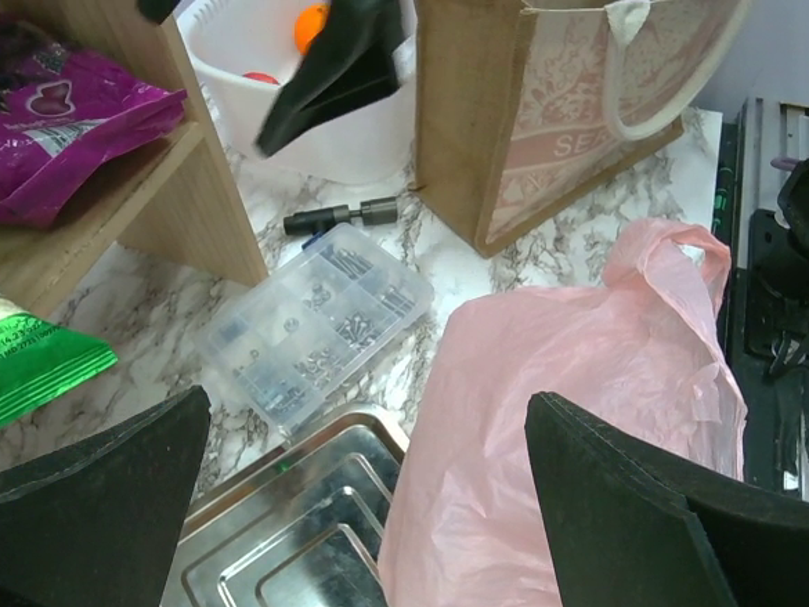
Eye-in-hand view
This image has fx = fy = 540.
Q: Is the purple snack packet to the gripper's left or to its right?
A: left
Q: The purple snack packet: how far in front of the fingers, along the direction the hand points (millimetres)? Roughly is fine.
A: approx. 233 mm
